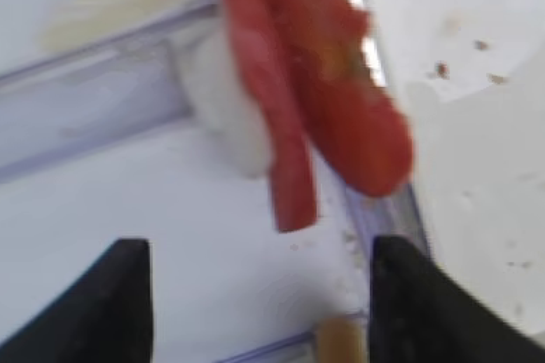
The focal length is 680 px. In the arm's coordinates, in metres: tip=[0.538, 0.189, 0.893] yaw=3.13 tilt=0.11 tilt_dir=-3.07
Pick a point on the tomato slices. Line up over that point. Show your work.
Tomato slices: at (306, 112)
Where the gripper would land: (231, 143)
Gap right in the picture ≈ 0.020 m
Gap up in the picture ≈ 0.007 m
Picture right, in the arm's axes = (cos(yaw), sin(yaw)) = (cos(3.13), sin(3.13)) = (-1.000, 0.012)
Picture up, in the arm's axes = (-sin(yaw), cos(yaw)) = (-0.012, -1.000)
Move = gap right * picture right + gap up * picture up = 0.020 * (-1.000, 0.012) + 0.007 * (-0.012, -1.000) = (-0.020, -0.007) m
Goal = tip + move = (0.538, 0.189) + (-0.020, -0.007) = (0.518, 0.182) m
Length of the move = sqrt((-0.020)^2 + (-0.007)^2) = 0.021 m
Lined up to begin with (within 0.02 m)? 0.021 >= 0.02, so no
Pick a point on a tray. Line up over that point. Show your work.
Tray: at (467, 7)
Where the gripper would land: (231, 143)
Gap right in the picture ≈ 0.082 m
Gap up in the picture ≈ 0.025 m
Picture right, in the arm's axes = (cos(yaw), sin(yaw)) = (cos(3.13), sin(3.13)) = (-1.000, 0.012)
Picture up, in the arm's axes = (-sin(yaw), cos(yaw)) = (-0.012, -1.000)
Move = gap right * picture right + gap up * picture up = 0.082 * (-1.000, 0.012) + 0.025 * (-0.012, -1.000) = (-0.082, -0.024) m
Goal = tip + move = (0.538, 0.189) + (-0.082, -0.024) = (0.456, 0.165) m
Length of the move = sqrt((-0.082)^2 + (-0.024)^2) = 0.085 m
Lined up to begin with (within 0.02 m)? 0.085 >= 0.02, so no
